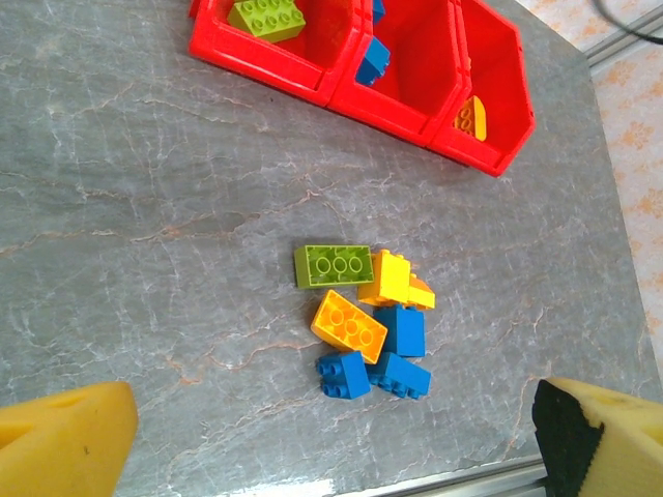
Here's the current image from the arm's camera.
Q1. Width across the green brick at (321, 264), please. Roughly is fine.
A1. The real width of the green brick at (321, 264) is roughly 0.03 m.

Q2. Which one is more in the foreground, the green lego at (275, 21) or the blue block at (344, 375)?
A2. Depth-wise, of the green lego at (275, 21) and the blue block at (344, 375), the nearer is the blue block.

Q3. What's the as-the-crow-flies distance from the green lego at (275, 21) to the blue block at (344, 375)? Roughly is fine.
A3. The distance separating the green lego at (275, 21) and the blue block at (344, 375) is roughly 0.30 m.

